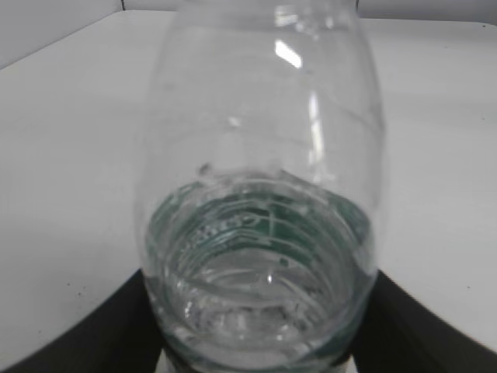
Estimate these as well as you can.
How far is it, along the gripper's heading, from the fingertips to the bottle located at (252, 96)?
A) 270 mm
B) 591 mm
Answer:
A)
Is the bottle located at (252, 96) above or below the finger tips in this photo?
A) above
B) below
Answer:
A)
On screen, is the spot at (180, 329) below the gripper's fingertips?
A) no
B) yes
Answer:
B)
